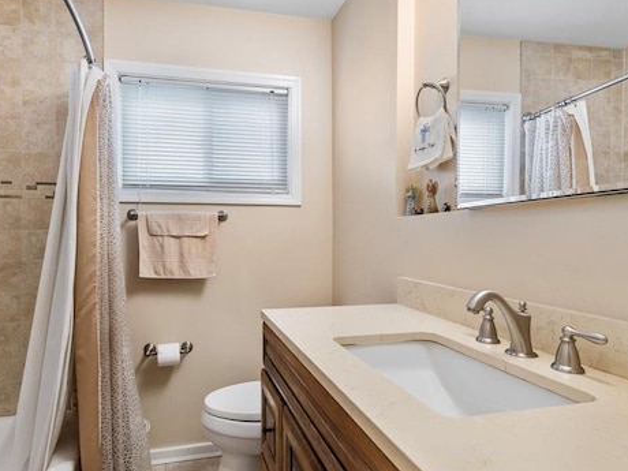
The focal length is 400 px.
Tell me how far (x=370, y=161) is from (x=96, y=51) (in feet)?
4.76

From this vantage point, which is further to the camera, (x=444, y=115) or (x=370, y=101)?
(x=370, y=101)

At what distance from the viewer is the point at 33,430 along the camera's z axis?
53.8 inches

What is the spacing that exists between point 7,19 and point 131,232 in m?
1.15

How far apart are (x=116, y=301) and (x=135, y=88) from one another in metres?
1.11

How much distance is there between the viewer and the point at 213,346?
2.02 meters

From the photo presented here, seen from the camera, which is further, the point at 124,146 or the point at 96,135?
the point at 124,146

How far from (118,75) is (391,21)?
1311 mm

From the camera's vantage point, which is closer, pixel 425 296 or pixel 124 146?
pixel 425 296

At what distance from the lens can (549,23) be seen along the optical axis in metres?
1.08

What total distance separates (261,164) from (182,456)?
1589 mm

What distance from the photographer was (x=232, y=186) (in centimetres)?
211

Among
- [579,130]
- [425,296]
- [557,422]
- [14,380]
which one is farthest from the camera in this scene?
[14,380]

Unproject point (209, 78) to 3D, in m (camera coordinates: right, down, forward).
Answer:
(-0.55, -0.82, 2.03)

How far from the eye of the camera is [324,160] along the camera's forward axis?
225 cm

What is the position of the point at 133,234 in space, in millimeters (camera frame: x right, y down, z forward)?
(-925, -7, 1915)

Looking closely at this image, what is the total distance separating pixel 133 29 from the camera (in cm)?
191

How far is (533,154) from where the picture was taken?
1.08 meters

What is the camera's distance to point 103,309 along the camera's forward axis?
1467 millimetres

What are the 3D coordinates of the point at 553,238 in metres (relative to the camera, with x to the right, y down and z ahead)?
(0.56, 0.01, 1.02)

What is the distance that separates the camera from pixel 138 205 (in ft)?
6.26

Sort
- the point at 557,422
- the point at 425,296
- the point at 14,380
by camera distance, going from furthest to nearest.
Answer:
the point at 14,380 > the point at 425,296 > the point at 557,422

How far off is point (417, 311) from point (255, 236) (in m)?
1.00
